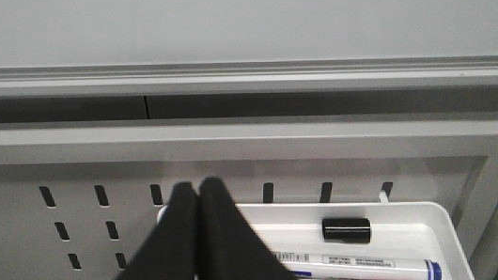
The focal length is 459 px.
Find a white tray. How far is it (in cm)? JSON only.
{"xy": [450, 250], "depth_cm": 30.9}
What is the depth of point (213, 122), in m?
0.296
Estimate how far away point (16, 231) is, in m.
0.370
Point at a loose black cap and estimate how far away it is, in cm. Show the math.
Pixel: (345, 229)
Opposite edges: (322, 230), (370, 230)
Size in pixels = 370 - 322 = 48 px
Physical size: about 3.2 cm
Depth = focal length * physical size / size in pixels = 459 * 3.2 / 48 = 30.6 cm
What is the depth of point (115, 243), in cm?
38.4
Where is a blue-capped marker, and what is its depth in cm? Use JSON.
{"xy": [366, 268], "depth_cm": 30.1}
